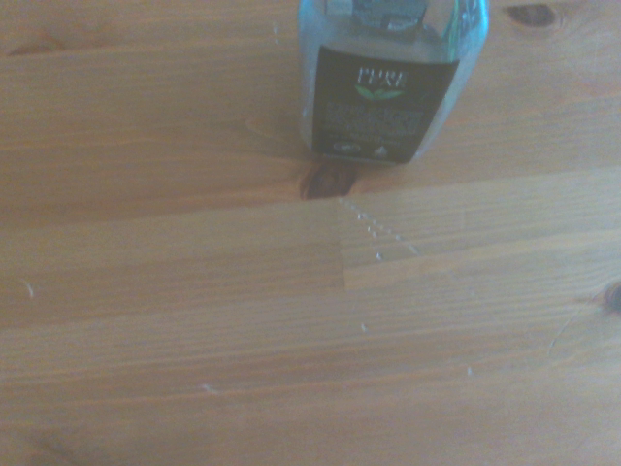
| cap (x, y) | Not visible |
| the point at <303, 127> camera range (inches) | 11.0 |
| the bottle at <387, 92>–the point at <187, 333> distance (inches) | 5.8 |
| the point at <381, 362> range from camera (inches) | 11.2 |
